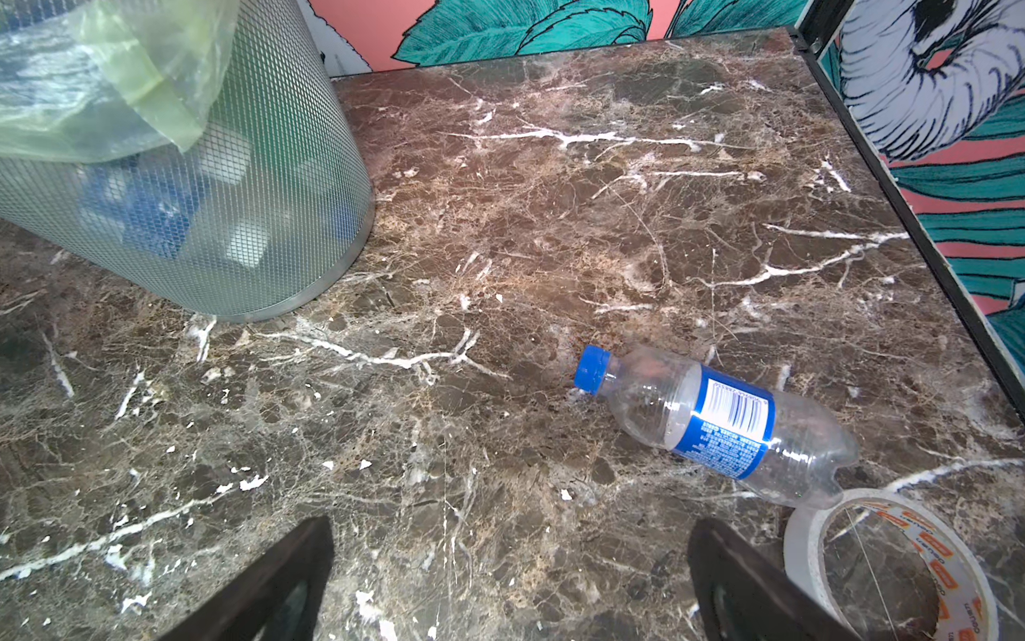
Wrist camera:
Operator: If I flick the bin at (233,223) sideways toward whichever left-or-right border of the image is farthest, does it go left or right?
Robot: right
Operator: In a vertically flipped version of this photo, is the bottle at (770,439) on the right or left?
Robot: right
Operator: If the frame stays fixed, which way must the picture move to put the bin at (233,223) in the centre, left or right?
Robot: right
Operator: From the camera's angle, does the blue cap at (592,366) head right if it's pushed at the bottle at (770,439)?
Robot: yes
